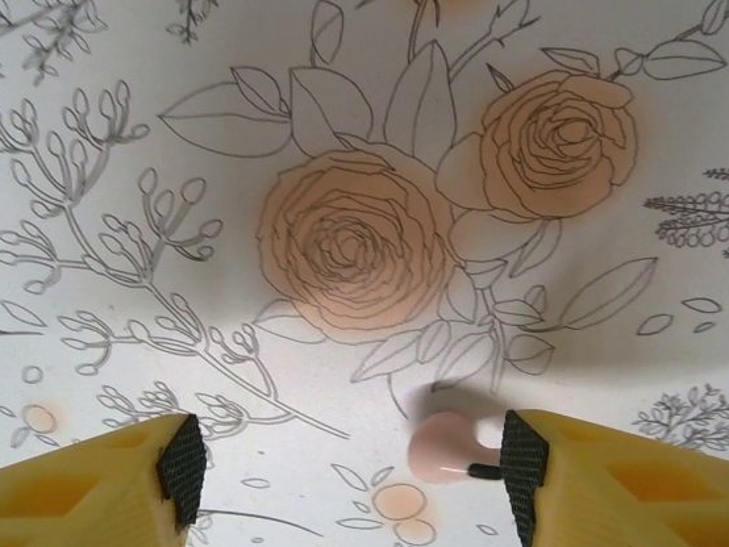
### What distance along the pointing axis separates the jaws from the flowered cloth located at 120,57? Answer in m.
0.032 m

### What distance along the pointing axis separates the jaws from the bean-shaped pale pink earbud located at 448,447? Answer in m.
0.010 m

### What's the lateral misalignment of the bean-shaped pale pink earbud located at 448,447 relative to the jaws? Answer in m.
0.020 m to the right

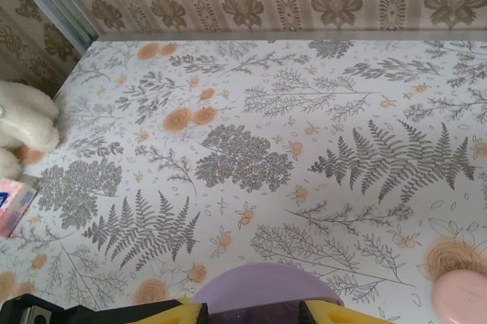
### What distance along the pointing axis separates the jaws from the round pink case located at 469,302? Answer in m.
0.135 m

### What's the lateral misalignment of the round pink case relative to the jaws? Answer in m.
0.166 m to the right

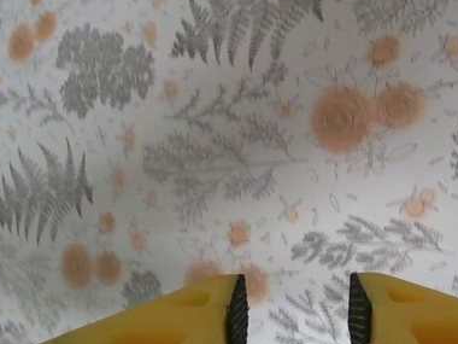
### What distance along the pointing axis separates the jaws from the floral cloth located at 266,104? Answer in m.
0.259 m

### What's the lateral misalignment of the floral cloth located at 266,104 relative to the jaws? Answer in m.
0.019 m to the left

